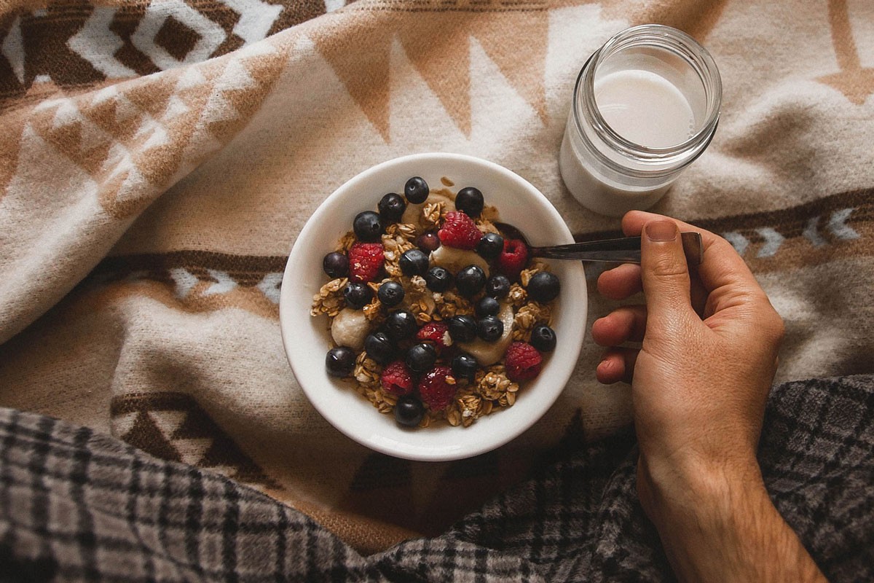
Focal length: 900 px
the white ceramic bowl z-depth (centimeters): 45
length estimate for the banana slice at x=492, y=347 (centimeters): 3
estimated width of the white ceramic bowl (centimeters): 15
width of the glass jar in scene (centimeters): 7
